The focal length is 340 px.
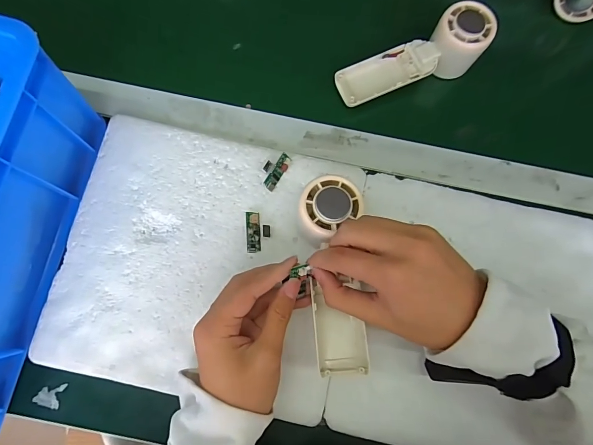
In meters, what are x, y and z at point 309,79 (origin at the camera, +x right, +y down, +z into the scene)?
(0.017, -0.204, 0.501)

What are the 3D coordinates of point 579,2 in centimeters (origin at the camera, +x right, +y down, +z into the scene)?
(32.0, -24.9, 41.2)

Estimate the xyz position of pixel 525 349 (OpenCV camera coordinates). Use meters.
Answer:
(0.147, 0.082, 0.227)

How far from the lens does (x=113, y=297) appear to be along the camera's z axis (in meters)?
0.316

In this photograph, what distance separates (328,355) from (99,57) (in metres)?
0.577

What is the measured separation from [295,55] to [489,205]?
32.1 cm

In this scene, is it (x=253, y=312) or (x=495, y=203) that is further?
(x=495, y=203)

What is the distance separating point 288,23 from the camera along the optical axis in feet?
1.547

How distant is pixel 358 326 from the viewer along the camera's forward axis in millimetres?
294

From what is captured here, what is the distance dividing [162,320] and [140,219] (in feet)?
0.329

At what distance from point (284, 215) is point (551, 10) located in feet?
1.416

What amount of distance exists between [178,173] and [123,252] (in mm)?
94

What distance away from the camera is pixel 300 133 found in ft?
1.237

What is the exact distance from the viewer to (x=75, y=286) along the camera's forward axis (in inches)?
12.38

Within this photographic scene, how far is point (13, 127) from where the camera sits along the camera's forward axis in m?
0.238

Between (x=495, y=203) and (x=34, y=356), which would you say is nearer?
(x=34, y=356)

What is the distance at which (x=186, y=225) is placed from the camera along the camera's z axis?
0.335m

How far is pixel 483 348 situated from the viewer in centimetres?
23.4

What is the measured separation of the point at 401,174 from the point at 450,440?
0.851 feet

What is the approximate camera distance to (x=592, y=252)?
14.07 inches

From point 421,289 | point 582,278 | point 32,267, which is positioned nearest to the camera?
point 421,289

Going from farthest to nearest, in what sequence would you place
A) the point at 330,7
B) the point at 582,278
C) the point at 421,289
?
the point at 330,7, the point at 582,278, the point at 421,289
